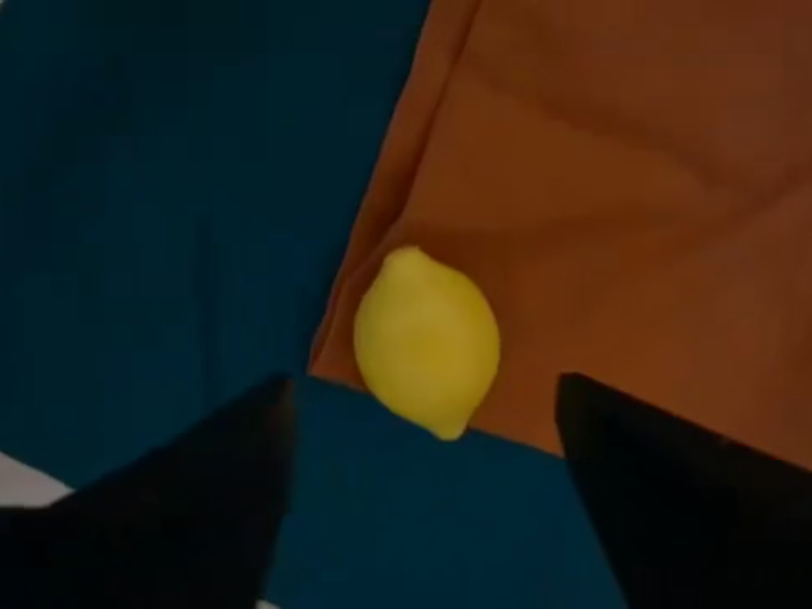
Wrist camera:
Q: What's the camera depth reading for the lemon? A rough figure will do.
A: 170 millimetres
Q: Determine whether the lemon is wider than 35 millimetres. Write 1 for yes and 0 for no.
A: 1
